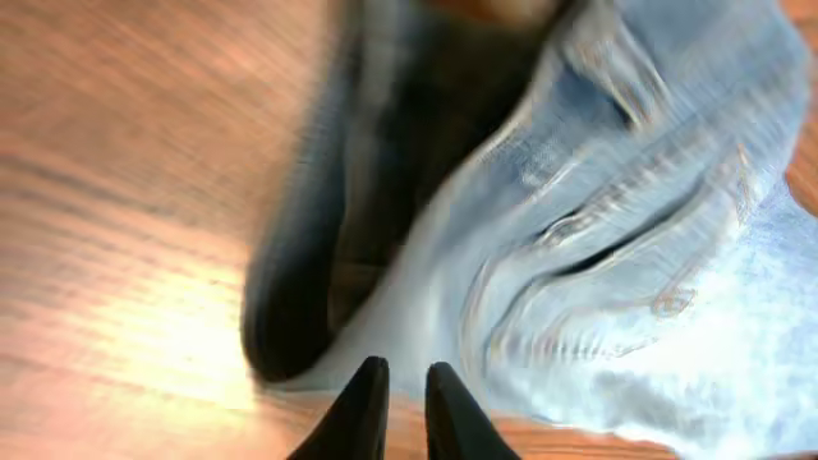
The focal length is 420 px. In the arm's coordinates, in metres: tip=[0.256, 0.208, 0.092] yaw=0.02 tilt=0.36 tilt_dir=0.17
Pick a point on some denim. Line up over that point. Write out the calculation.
Denim: at (543, 231)
Going straight down, the gripper lands at: (326, 218)
Offset right in the picture ~ 0.120 m
Offset up in the picture ~ -0.022 m
Picture right, in the arm's axes = (cos(yaw), sin(yaw)) = (cos(0.02), sin(0.02)) = (1.000, 0.020)
Picture up, in the arm's axes = (-sin(yaw), cos(yaw)) = (-0.020, 1.000)
Move = offset right * picture right + offset up * picture up = 0.120 * (1.000, 0.020) + (-0.022) * (-0.020, 1.000) = (0.120, -0.020) m
Target = tip + move = (0.256, 0.208) + (0.120, -0.020) = (0.376, 0.188) m
Length of the move = sqrt(0.120**2 + (-0.020)**2) = 0.122 m
Lined up before the move (within 0.02 m)? 0.122 >= 0.02, so no
